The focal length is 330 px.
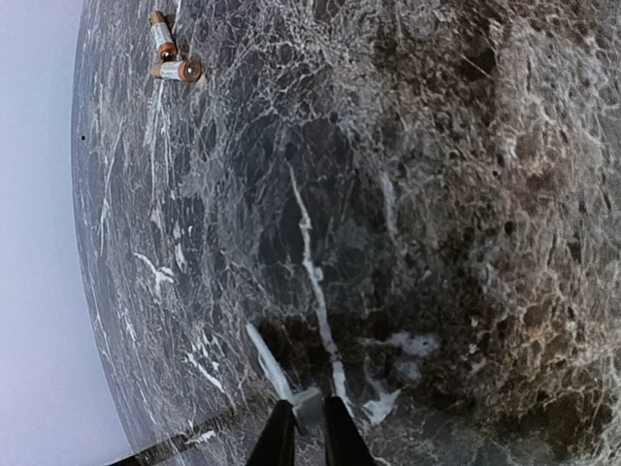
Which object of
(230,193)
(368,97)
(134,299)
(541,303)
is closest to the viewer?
(541,303)

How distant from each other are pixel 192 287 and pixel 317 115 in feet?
0.387

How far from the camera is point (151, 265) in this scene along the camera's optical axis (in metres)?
0.211

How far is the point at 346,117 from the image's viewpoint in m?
0.094

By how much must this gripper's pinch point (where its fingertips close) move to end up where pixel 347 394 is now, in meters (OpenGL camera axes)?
(0.014, -0.003, -0.017)

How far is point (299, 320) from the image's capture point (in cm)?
12.0

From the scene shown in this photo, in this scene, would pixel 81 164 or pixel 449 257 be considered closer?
pixel 449 257

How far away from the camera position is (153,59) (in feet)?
0.582

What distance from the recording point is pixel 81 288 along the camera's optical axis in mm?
465

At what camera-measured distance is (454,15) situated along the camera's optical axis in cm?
6.6

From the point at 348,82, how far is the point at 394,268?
5.6cm

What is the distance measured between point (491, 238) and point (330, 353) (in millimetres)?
68

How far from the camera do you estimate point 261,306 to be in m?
0.134

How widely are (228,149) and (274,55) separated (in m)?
0.044

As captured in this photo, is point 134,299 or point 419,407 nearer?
point 419,407

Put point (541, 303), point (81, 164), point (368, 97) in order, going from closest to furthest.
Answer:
point (541, 303)
point (368, 97)
point (81, 164)

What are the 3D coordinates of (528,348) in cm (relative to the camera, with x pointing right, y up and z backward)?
(5.6, -2.8, -6.7)

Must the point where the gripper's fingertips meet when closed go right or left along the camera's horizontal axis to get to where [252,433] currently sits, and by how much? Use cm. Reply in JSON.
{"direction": "left", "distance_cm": 3.0}

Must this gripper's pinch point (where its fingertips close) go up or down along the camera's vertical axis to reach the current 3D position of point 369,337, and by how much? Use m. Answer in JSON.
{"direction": "up", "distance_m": 0.022}

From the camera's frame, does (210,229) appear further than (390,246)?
Yes

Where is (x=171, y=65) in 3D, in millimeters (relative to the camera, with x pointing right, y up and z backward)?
(-65, 83, -142)

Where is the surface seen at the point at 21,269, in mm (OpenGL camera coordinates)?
(-438, -55, -389)

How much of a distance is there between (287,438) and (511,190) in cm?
7.9

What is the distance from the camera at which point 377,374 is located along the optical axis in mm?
99

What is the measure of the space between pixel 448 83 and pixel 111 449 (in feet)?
2.542

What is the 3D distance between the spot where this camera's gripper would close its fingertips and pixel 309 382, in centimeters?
2.9

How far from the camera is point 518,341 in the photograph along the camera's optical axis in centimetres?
6.8
